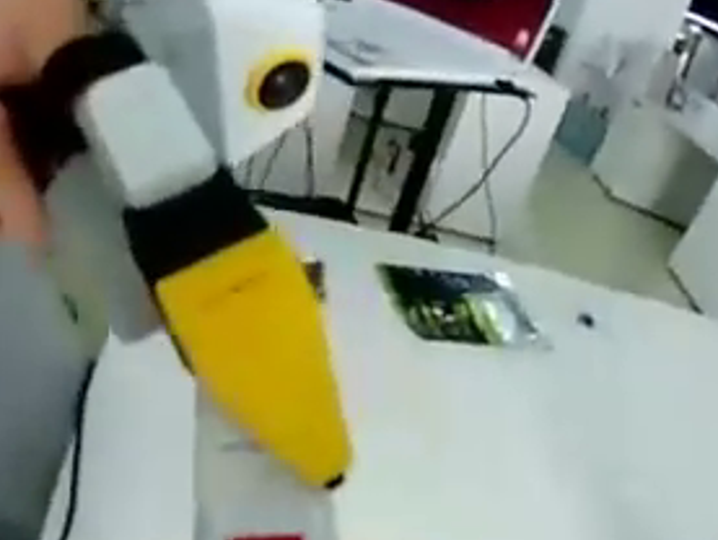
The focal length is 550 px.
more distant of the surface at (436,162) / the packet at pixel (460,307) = surface at (436,162)
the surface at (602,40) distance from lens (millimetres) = 3919
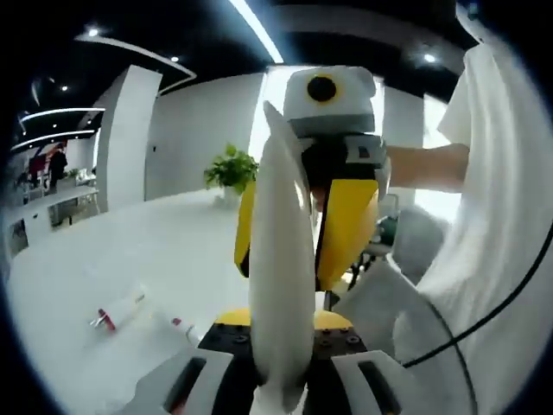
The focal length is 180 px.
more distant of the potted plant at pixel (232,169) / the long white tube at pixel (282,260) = potted plant
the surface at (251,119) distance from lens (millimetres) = 2194
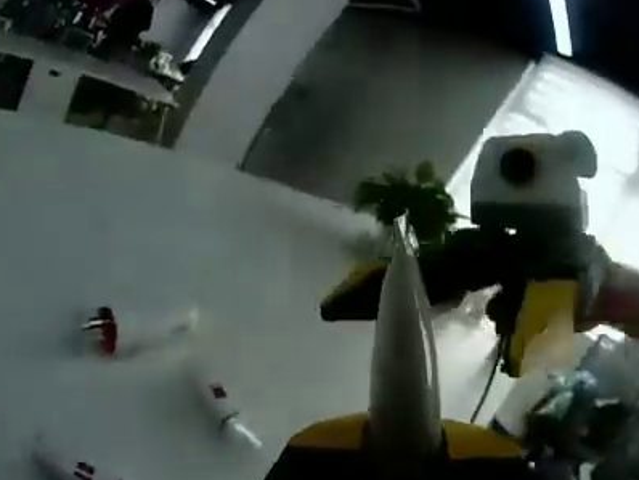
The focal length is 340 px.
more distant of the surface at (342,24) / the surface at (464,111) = surface at (342,24)
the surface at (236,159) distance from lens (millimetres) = 2928
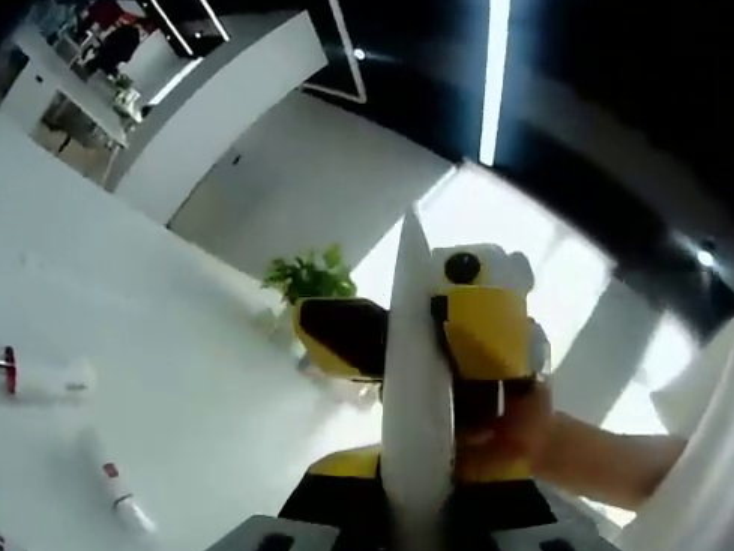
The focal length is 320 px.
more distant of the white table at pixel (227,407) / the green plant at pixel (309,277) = green plant
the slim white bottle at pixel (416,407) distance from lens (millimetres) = 86
